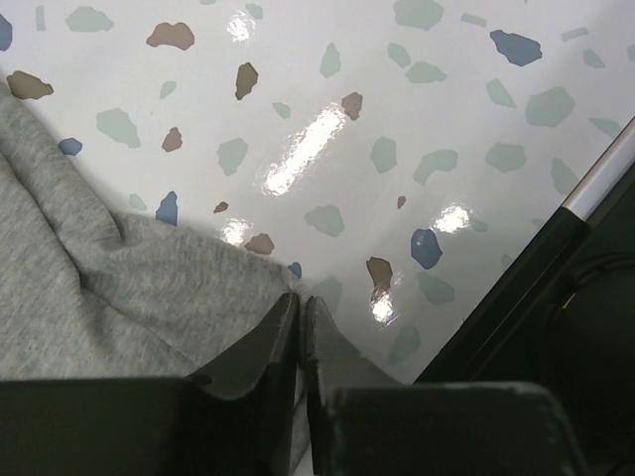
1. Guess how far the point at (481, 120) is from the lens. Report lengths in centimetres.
approx. 15.5 centimetres
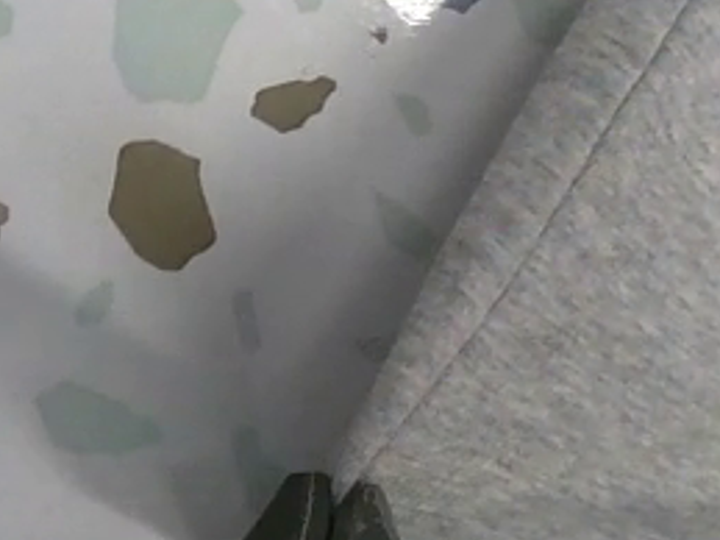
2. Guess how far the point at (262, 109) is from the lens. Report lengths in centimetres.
approx. 17.2 centimetres
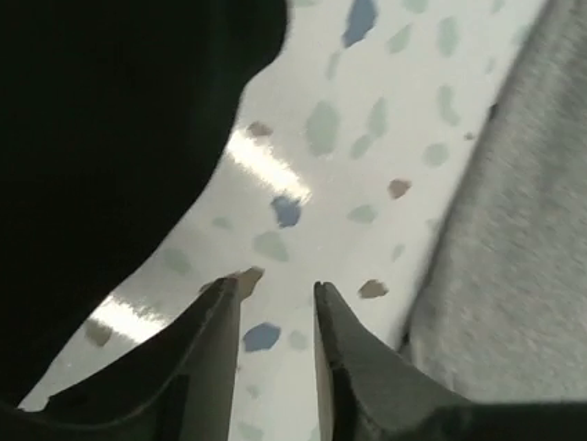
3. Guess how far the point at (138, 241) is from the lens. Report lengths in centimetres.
approx. 17.1 centimetres
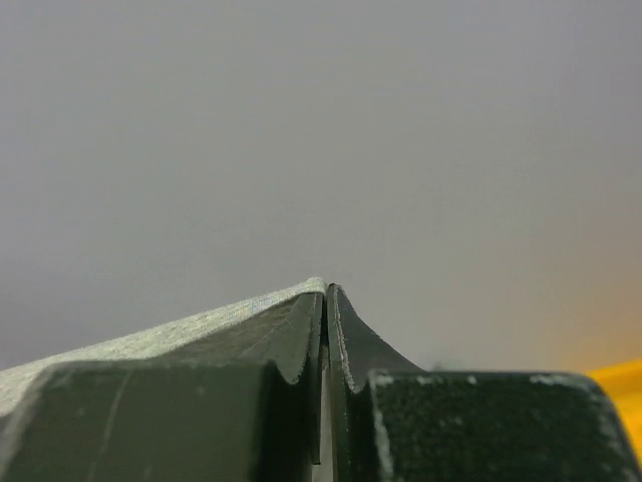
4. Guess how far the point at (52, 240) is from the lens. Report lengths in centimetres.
approx. 61.7 centimetres
